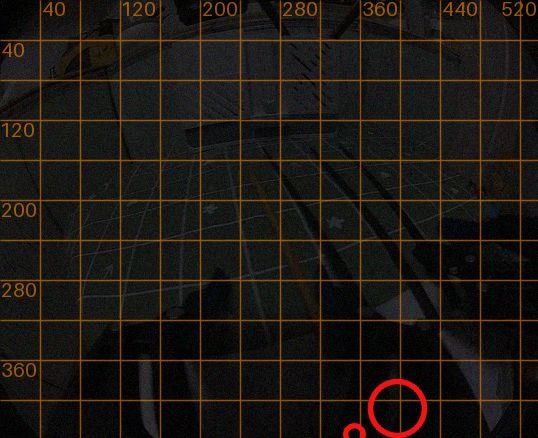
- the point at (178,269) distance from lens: 13.4cm
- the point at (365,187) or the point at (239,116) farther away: The point at (239,116)
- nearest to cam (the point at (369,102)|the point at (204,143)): The point at (204,143)
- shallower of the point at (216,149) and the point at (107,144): The point at (216,149)
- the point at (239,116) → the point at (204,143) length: 6.7cm
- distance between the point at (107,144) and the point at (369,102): 94.1cm
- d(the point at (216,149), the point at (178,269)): 20.6cm
